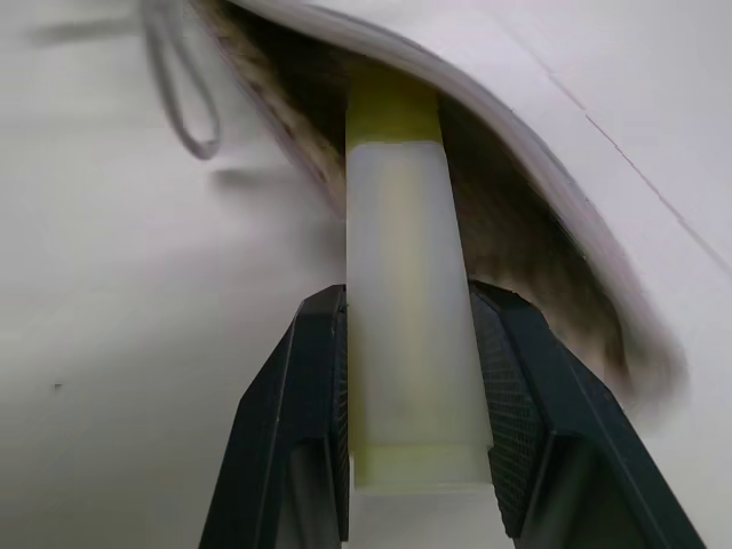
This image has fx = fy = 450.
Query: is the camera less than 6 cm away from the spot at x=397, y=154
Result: no
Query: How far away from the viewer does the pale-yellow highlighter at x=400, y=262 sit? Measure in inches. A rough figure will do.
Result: Close to 4 in.
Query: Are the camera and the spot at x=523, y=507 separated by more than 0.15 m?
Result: no
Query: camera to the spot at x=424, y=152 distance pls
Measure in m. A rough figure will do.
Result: Approximately 0.10 m.
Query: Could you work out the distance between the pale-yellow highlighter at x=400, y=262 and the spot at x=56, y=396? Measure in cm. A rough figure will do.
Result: The distance is about 12 cm.
